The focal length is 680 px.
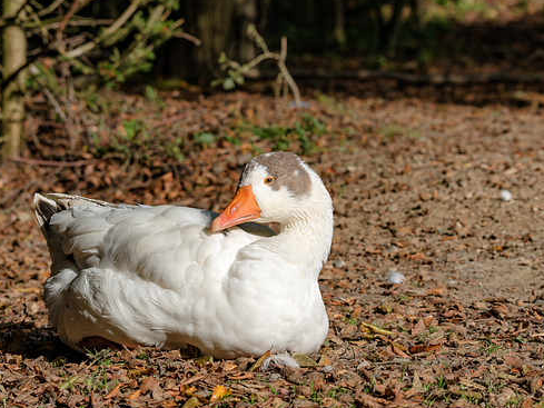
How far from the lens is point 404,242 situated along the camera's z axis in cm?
591

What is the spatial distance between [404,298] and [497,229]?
163 cm

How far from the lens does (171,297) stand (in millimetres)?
3492

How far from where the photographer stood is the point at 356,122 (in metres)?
9.00

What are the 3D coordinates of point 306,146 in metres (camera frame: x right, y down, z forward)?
(0.39, -0.65, 7.61)

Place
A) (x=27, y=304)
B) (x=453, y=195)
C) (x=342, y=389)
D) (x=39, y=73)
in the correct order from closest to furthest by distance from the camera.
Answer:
(x=342, y=389)
(x=27, y=304)
(x=453, y=195)
(x=39, y=73)

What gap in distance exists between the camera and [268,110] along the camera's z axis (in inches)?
366

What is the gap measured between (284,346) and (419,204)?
341 cm

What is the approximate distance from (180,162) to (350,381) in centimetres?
464

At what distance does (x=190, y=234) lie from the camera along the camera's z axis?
373 centimetres

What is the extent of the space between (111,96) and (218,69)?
6.37 feet

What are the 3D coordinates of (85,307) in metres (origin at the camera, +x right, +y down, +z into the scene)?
(-1.05, 0.58, 3.81)

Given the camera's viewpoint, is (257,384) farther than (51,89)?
No

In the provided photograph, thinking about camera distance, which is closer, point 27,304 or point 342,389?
point 342,389

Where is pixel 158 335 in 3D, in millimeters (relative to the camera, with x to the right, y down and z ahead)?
(-605, 700, 3625)

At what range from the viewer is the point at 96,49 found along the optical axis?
396 inches

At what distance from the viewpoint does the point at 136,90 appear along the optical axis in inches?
417

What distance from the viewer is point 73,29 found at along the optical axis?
26.3 feet

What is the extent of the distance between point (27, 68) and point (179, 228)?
16.5 feet

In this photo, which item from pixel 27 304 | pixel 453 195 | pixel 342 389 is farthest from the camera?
pixel 453 195

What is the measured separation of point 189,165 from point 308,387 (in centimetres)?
472

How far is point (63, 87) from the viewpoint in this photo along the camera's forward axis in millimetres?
8117

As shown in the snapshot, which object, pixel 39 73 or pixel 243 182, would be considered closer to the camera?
pixel 243 182
